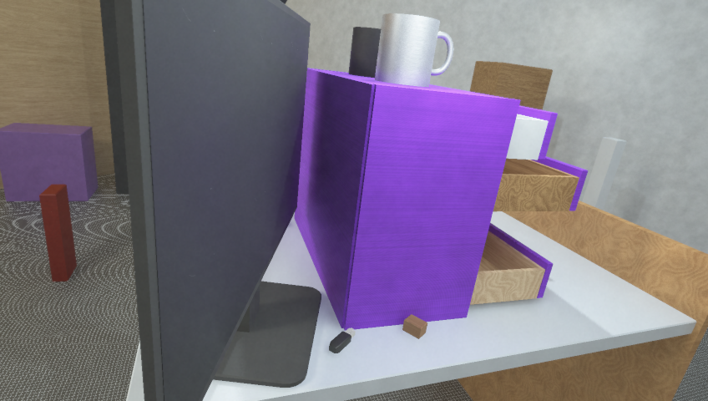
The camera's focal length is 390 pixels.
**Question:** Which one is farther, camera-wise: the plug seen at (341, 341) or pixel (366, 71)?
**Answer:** pixel (366, 71)

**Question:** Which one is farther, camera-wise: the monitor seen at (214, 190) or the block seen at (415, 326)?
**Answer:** the block

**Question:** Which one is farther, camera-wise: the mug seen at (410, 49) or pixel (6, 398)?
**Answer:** pixel (6, 398)

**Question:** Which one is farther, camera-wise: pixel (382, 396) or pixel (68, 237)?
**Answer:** pixel (68, 237)

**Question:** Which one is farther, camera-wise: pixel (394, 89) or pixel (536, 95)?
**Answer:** pixel (536, 95)

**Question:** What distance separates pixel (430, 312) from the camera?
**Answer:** 636 millimeters

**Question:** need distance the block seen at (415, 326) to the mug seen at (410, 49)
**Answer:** 414 millimeters

